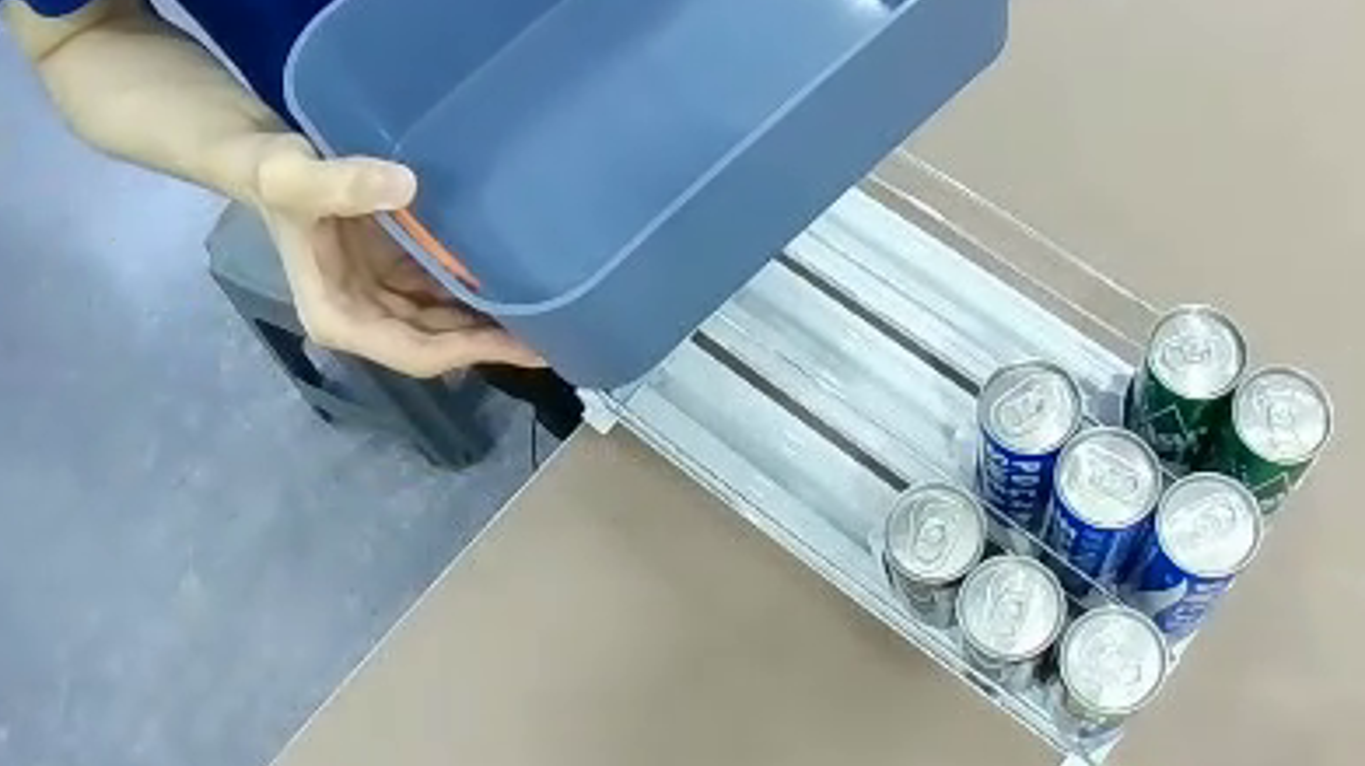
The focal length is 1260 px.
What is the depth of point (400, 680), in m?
0.758
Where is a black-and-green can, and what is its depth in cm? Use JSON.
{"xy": [1195, 355], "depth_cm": 60.0}
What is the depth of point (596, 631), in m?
0.750
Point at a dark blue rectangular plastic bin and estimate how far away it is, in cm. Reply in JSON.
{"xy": [680, 22], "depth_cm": 58.6}
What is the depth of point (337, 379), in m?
1.743
